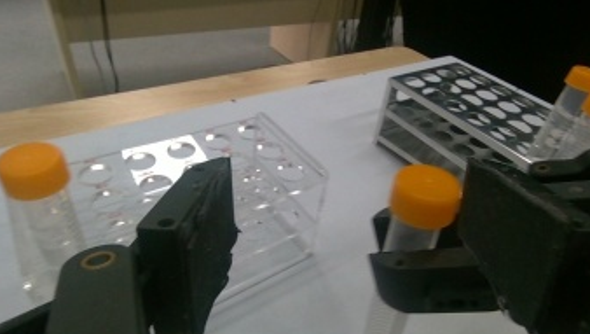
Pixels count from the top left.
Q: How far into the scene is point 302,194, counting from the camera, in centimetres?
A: Approx. 21.9cm.
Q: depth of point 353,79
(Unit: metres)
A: Approx. 0.508m.
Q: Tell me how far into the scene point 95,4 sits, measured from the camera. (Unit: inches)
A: Approx. 50.9in.
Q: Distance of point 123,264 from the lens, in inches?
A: Approx. 2.7in.
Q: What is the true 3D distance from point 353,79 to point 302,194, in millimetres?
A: Approx. 326mm.
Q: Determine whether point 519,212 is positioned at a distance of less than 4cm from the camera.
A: No.
